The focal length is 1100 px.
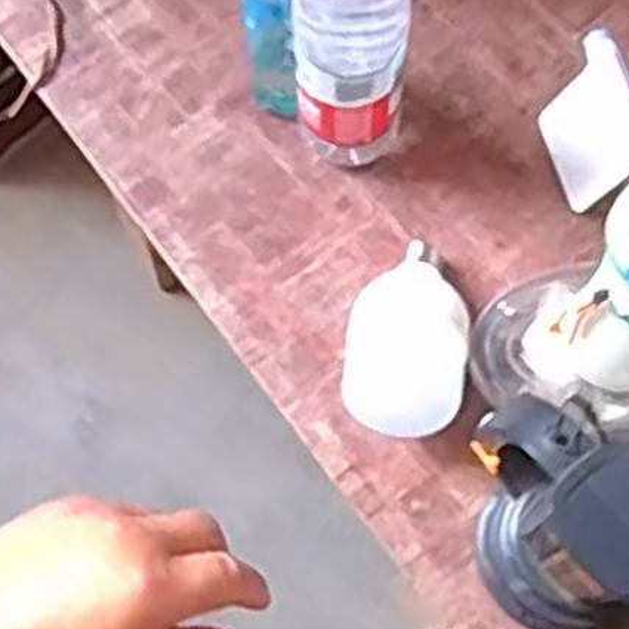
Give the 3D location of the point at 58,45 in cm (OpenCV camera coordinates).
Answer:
(-17.0, -17.9, 72.9)

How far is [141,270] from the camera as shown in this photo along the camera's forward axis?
1375mm

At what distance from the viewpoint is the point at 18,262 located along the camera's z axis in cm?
139.0

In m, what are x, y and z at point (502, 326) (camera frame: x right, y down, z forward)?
(0.110, 0.007, 0.640)

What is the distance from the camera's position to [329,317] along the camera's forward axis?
68.5 centimetres

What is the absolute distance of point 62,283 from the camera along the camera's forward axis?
1.385 metres

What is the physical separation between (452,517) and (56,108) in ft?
1.201

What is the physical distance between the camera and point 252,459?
1350 millimetres

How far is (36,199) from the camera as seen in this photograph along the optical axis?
4.584ft

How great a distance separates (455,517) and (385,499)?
0.139ft

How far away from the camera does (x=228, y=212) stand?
0.703 meters

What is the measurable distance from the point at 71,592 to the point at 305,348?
313 mm

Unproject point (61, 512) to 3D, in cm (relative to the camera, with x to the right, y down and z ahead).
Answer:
(-9.5, 7.5, 41.8)

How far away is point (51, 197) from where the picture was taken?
1396 mm

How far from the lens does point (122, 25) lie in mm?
733

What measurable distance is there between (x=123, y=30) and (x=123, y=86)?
0.040 m

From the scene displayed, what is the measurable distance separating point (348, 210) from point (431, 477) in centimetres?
17.7
